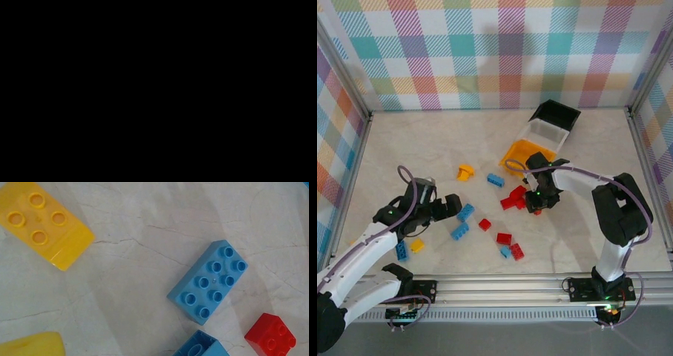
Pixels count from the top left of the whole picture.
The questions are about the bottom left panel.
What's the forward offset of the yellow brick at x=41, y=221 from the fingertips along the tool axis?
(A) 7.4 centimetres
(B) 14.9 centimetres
(A) 7.4 centimetres
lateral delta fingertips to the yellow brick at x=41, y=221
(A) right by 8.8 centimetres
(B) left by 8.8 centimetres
(B) left by 8.8 centimetres
